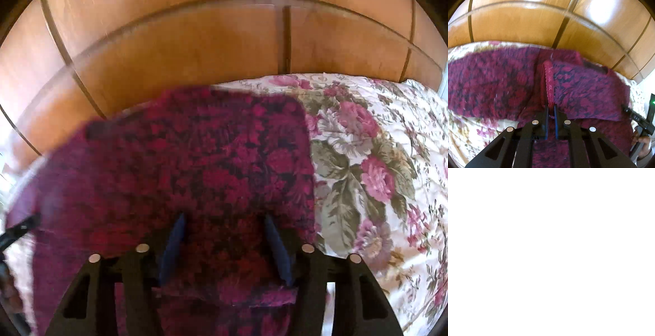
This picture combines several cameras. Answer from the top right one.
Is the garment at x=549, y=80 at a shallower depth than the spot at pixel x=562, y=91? yes
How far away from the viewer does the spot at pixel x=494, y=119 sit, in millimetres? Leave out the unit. 102
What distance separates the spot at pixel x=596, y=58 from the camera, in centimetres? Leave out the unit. 33.6
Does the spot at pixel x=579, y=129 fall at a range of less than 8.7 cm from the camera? yes
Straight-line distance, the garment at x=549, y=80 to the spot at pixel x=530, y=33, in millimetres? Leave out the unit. 229
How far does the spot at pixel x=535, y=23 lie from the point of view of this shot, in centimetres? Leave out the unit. 21.5
